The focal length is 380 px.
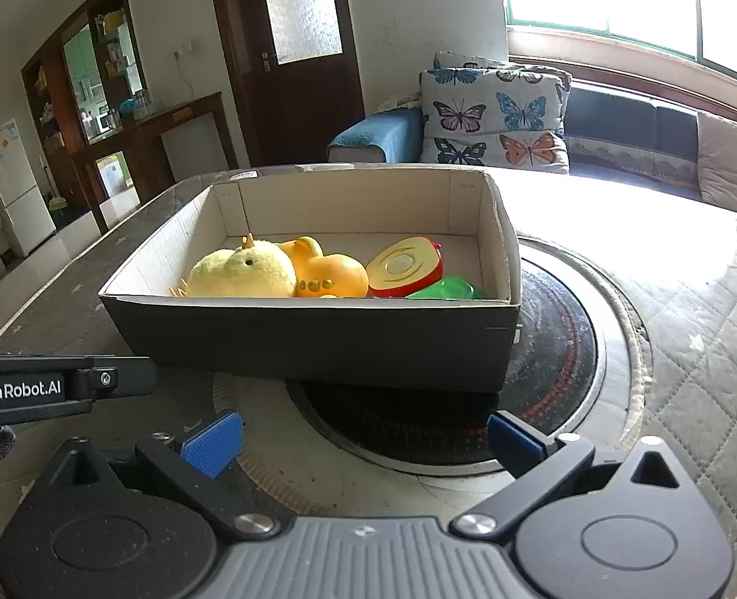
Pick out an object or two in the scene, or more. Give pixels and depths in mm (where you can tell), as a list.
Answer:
- box (314, 336): 206 mm
- yellow plush chick (243, 277): 233 mm
- black round disc (558, 356): 235 mm
- orange toy duck (332, 275): 251 mm
- green toy (446, 290)

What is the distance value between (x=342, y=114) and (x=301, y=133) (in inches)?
13.27

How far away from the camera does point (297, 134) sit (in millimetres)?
2330

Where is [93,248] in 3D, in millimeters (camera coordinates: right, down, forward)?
(-461, -94, 512)

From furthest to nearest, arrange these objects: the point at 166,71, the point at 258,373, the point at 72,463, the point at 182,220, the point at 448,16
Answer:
the point at 166,71 > the point at 448,16 > the point at 182,220 > the point at 258,373 > the point at 72,463

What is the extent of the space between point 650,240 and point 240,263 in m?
0.41

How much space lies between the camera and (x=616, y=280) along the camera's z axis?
0.29 meters

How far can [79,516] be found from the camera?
0.04m

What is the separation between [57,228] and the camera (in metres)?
3.00

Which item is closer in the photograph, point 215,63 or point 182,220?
point 182,220

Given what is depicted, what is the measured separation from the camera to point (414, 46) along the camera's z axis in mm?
1613

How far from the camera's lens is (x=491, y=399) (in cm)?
21.6

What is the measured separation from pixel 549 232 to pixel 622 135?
1571 mm

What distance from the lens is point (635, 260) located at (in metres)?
0.31

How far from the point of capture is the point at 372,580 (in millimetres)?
41

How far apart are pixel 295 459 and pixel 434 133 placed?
1535mm

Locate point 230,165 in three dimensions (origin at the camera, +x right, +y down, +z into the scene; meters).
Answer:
(-0.961, -0.951, 2.428)

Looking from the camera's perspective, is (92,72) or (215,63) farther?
(92,72)
